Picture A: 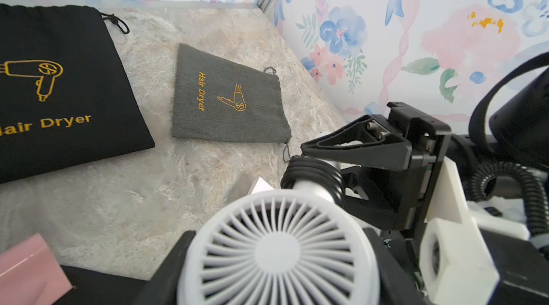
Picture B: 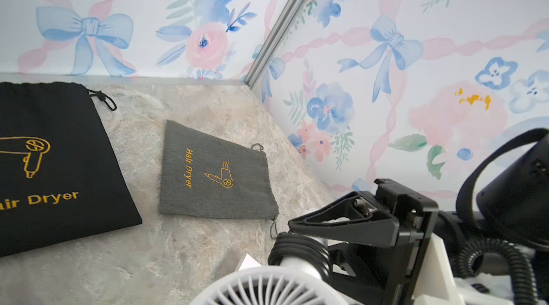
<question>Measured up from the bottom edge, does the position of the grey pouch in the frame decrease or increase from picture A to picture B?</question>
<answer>decrease</answer>
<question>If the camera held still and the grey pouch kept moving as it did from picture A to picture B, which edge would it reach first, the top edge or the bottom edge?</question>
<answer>the bottom edge</answer>
